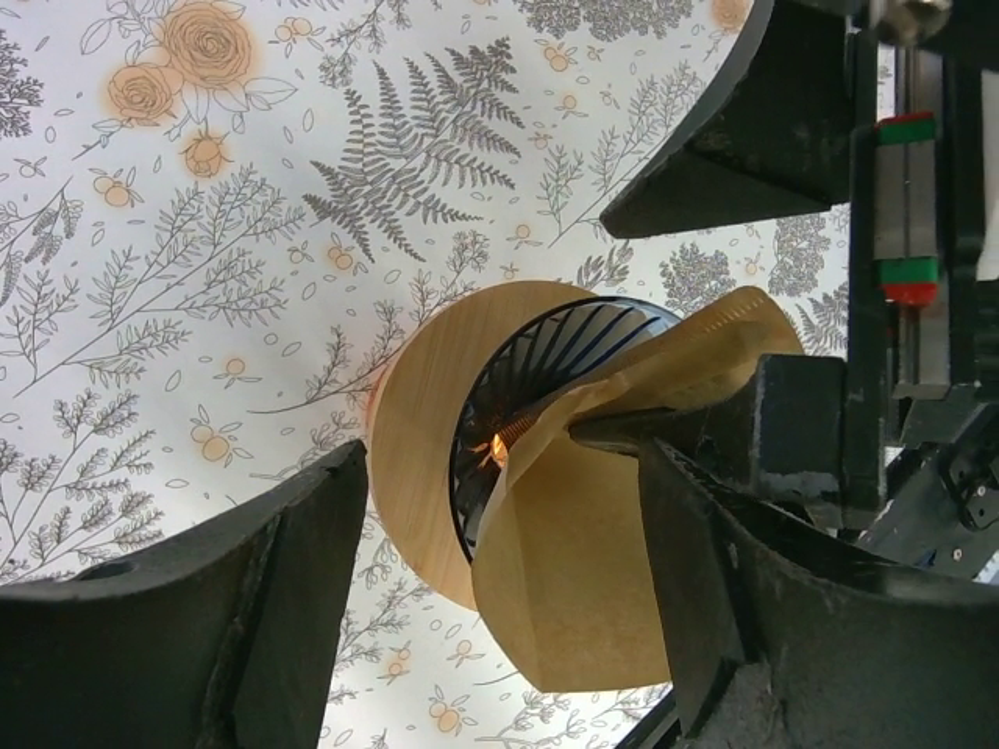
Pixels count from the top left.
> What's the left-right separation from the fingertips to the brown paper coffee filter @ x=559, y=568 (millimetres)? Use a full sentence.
The off-center distance of the brown paper coffee filter @ x=559, y=568 from the gripper centerline is 16 millimetres to the right.
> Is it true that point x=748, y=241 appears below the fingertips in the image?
No.
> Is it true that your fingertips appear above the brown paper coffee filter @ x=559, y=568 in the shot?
Yes.
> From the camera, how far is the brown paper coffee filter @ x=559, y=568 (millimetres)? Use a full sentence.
Along the camera's viewing axis, the brown paper coffee filter @ x=559, y=568 is 173 millimetres out.
